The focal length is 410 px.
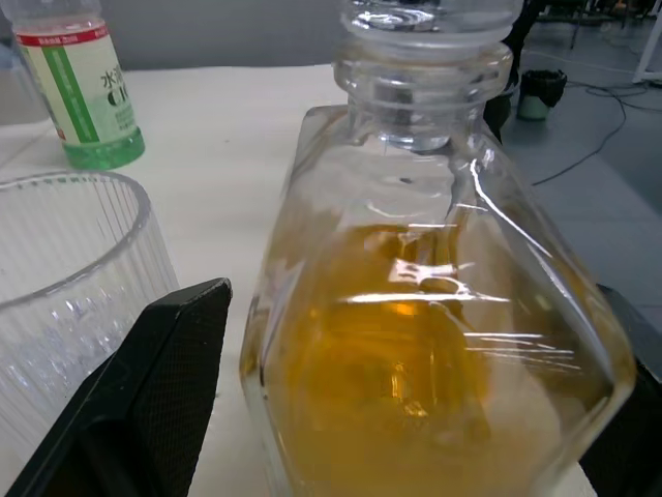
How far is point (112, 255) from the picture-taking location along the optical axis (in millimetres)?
101

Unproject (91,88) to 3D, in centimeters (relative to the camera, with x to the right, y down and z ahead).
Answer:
(-18.0, -12.0, 30.3)

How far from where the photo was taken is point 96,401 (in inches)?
2.06

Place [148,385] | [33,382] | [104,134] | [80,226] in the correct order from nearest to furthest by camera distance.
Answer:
[148,385] < [33,382] < [80,226] < [104,134]

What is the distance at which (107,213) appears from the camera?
0.14m

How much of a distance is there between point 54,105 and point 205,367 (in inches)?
12.78

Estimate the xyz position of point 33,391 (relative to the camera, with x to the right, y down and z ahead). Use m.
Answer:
(-0.076, 0.037, 0.103)

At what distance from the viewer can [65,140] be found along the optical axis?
12.67 inches

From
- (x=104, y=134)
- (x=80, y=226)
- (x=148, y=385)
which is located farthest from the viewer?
(x=104, y=134)

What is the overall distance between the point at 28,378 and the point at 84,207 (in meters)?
0.06

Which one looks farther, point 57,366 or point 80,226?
point 80,226

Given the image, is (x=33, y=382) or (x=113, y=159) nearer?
(x=33, y=382)

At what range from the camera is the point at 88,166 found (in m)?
0.33

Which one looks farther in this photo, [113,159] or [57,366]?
[113,159]

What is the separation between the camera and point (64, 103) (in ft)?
0.99

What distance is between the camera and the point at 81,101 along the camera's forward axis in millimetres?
304

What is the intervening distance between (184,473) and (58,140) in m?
0.42

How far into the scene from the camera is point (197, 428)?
69mm

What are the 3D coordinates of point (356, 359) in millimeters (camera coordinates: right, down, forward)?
(5, 21, 77)

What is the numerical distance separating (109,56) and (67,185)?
0.23m

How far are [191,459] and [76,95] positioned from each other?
323mm

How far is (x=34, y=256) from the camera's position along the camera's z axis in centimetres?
13.6
